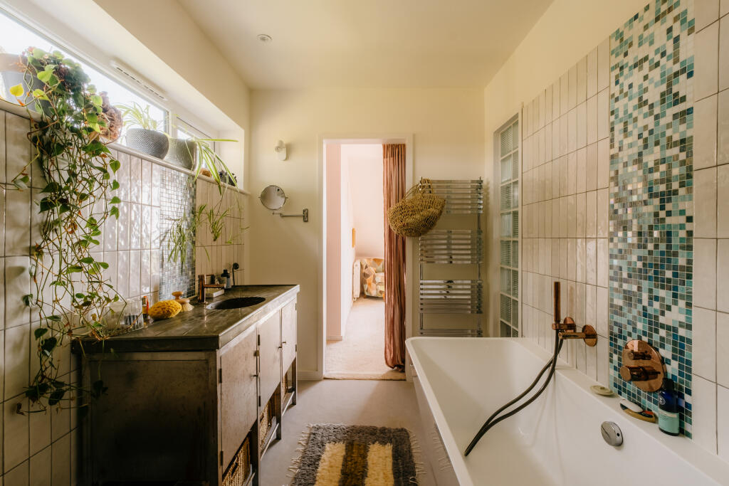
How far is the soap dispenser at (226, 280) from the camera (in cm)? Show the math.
Edges: (224, 269), (227, 289)
True size ≈ 13.6 cm
Size in pixels = √((227 - 224)² + (289 - 269)²) = 20 px
Focal length ≈ 300 px
Distance = focal length · true size / size in pixels = 300 · 13.6 / 20 = 204.0 cm
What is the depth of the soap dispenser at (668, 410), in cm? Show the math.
Edges: (665, 378), (670, 435)
True size ≈ 17.7 cm
Size in pixels = √((670 - 665)² + (435 - 378)²) = 57 px
Distance = focal length · true size / size in pixels = 300 · 17.7 / 57 = 93.2 cm
